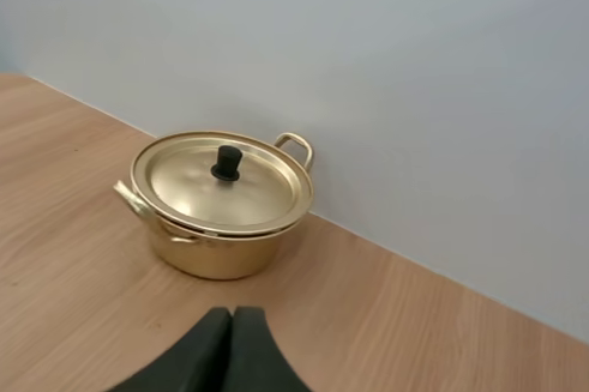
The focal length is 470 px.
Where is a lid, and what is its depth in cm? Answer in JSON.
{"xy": [217, 182], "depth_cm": 41.8}
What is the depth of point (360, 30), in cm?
43.3
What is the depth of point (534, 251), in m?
0.45
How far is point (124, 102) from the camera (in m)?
0.61
